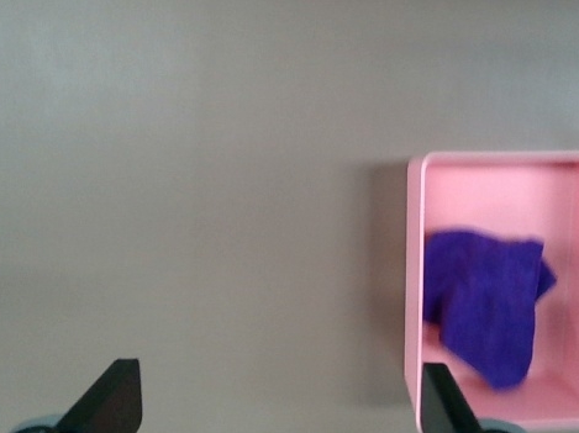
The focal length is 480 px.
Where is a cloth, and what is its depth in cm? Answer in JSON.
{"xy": [484, 307], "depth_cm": 60.8}
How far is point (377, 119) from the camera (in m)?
0.599
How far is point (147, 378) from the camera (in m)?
0.630
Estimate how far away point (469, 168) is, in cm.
61.4
